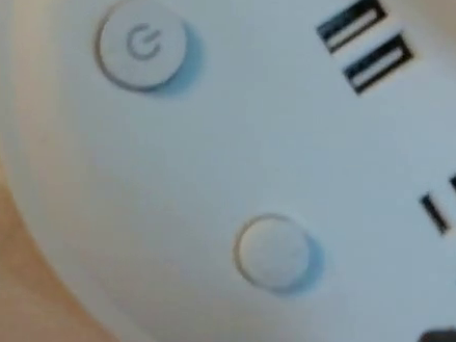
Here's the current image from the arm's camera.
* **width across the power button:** 0.015 m
